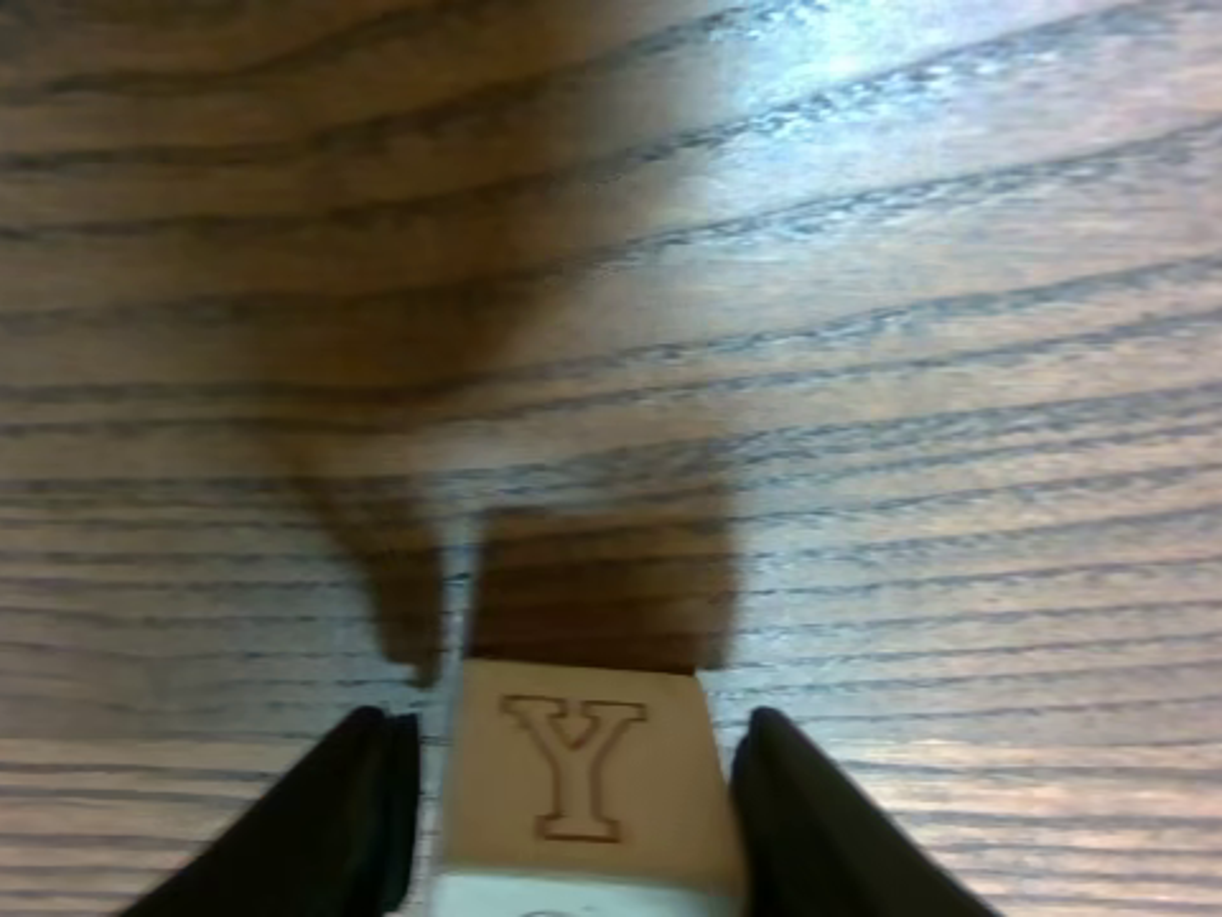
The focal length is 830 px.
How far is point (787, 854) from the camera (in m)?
0.073
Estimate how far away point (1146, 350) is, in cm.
8.5
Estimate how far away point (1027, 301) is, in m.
0.083
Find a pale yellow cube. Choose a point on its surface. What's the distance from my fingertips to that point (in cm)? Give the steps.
Where the fingertips would meet: pixel (539, 753), depth ≈ 9.5 cm
Pale yellow cube: pixel (586, 803), depth ≈ 8.2 cm
Forward = object depth − fingertip depth = 8.2 − 9.5 = -1.3 cm
Right of the fingertips ≈ 0.5 cm
Down from the fingertips ≈ 0.0 cm
Straight-line distance = √(forward² + right² + down²) = √((-1.3)² + 0.5² + 0.0²) = 1.4 cm
